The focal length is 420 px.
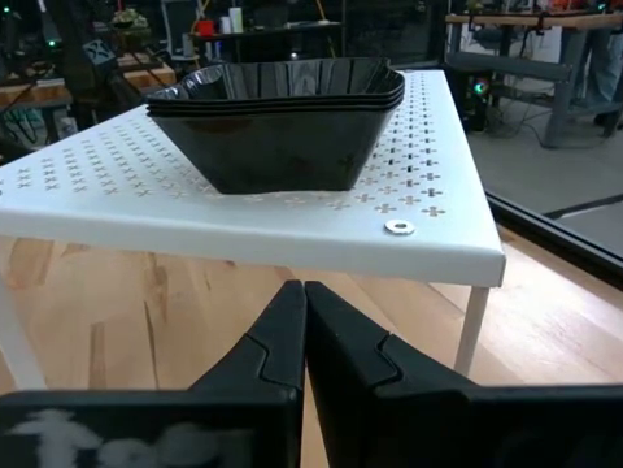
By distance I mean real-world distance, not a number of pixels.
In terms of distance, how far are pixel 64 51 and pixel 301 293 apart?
0.65 m

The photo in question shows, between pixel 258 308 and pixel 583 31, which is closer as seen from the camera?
pixel 258 308

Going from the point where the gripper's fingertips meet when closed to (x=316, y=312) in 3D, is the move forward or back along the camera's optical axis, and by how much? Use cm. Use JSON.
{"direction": "back", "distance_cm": 2.1}

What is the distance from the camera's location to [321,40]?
4.47m

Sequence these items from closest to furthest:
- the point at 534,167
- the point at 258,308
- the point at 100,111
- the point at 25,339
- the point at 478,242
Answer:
the point at 478,242 < the point at 25,339 < the point at 258,308 < the point at 100,111 < the point at 534,167

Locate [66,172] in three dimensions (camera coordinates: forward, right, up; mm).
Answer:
(194, -119, 30)

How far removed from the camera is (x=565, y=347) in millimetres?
306

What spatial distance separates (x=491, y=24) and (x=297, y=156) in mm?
3901

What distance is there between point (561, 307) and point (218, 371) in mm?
351

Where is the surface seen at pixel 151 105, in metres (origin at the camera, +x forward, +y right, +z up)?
(0.141, -0.056, 0.044)

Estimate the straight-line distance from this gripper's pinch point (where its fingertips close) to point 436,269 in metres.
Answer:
0.04

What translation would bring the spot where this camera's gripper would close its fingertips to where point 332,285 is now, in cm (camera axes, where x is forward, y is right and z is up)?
(25.9, 1.7, -2.6)

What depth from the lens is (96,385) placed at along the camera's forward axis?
0.888 feet

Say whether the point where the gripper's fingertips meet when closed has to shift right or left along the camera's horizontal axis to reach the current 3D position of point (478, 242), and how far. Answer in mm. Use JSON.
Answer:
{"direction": "right", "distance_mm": 49}

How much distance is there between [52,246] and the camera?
16.96 inches

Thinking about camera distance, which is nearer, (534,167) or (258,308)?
(258,308)

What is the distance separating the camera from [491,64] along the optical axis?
3.37 m

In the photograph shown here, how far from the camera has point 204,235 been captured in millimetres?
144

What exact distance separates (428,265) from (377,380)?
0.245 ft

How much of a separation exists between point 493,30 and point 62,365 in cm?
417.0

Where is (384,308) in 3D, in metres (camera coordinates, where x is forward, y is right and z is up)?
(0.341, 0.057, -0.059)

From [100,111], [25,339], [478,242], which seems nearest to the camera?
[478,242]

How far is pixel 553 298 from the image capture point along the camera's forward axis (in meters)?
0.35

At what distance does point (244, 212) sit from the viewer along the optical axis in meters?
0.15

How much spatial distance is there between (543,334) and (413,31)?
5.10 meters

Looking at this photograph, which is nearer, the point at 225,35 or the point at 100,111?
the point at 100,111

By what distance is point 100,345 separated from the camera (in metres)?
0.30
